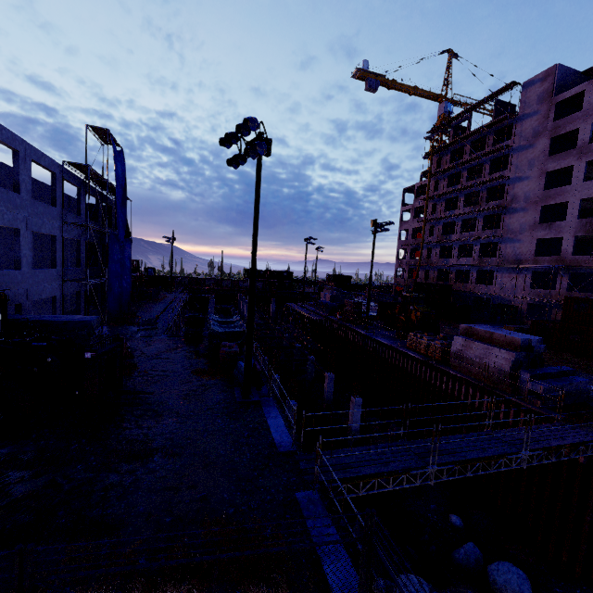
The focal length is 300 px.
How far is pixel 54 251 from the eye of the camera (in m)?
19.8

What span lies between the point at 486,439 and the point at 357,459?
5.52m

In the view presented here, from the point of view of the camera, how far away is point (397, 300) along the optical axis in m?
57.1

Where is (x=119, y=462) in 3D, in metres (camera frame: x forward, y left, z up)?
(8.50, 5.09, -4.77)

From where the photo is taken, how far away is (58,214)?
19891mm

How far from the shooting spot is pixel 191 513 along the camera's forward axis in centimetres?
691

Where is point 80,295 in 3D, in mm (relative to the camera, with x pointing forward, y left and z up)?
(23906, 17444, 112)

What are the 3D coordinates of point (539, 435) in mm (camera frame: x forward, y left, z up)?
(11672, -9575, -5489)

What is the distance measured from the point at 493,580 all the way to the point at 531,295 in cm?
3491

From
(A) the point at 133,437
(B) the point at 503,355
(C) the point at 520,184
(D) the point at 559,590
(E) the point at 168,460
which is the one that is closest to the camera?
(E) the point at 168,460

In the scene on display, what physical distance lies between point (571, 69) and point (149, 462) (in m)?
56.7

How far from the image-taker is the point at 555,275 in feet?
128

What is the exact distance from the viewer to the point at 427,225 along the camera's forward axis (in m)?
55.2

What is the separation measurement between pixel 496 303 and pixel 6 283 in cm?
5030

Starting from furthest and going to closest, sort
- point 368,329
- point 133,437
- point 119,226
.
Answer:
point 368,329
point 119,226
point 133,437

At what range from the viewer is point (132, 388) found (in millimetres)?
13516

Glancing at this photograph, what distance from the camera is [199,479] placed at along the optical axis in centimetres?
804

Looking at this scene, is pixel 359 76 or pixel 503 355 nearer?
pixel 503 355

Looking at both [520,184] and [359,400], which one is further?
[520,184]

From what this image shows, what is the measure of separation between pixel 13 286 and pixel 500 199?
56.5 m

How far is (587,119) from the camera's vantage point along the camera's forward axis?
3225 centimetres

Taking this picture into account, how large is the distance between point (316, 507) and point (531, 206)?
45.2 m

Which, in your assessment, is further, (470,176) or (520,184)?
(470,176)
